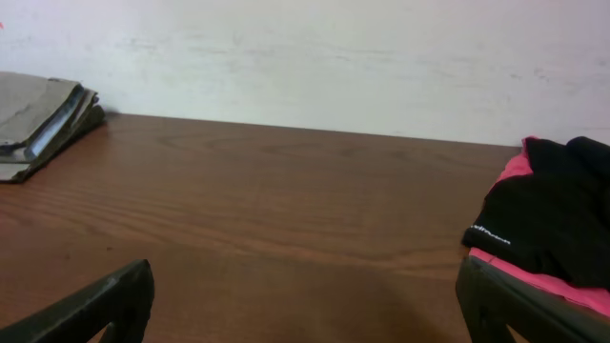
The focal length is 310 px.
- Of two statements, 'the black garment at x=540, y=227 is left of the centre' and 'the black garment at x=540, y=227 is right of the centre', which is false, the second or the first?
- the first
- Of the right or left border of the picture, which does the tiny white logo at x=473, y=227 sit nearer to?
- right
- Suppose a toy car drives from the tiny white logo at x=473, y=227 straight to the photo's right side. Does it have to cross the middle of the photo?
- no
